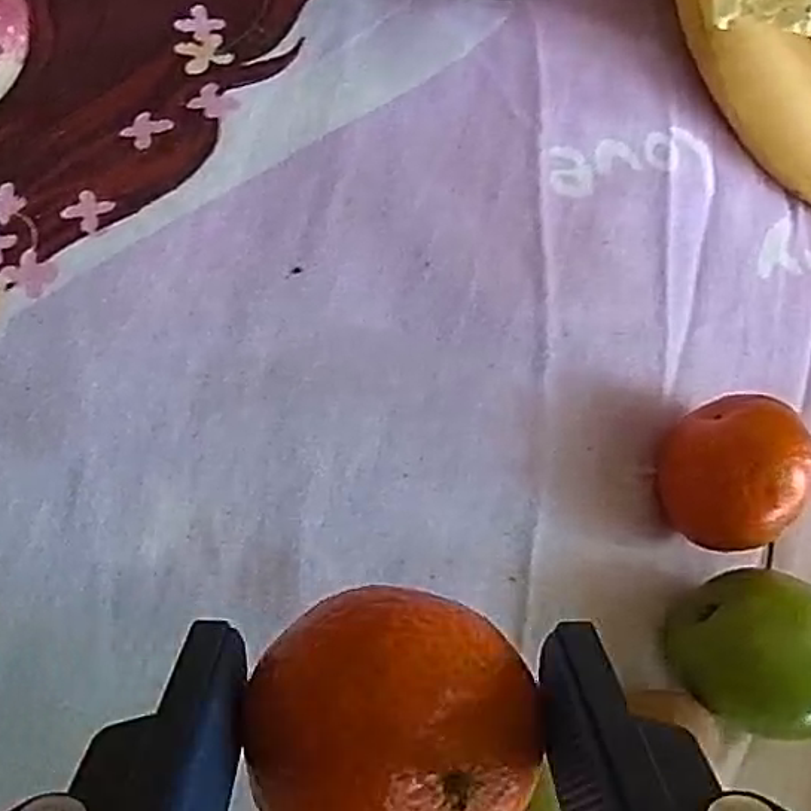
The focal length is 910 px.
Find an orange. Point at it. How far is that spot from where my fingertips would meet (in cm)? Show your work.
Where the fingertips would meet: pixel (383, 652), depth ≈ 13.1 cm
Orange: pixel (392, 744), depth ≈ 10.0 cm
Ahead = object depth - fingertip depth = 10.0 - 13.1 = -3.1 cm
Right of the fingertips ≈ 0.1 cm
Down from the fingertips ≈ 0.3 cm
Distance = sqrt(ahead^2 + right^2 + down^2) = sqrt((-3.1)^2 + 0.1^2 + 0.3^2) = 3.1 cm
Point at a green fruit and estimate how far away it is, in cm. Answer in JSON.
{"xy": [756, 643], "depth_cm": 17.2}
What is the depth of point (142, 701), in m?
0.159
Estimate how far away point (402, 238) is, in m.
0.198
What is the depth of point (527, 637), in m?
0.183
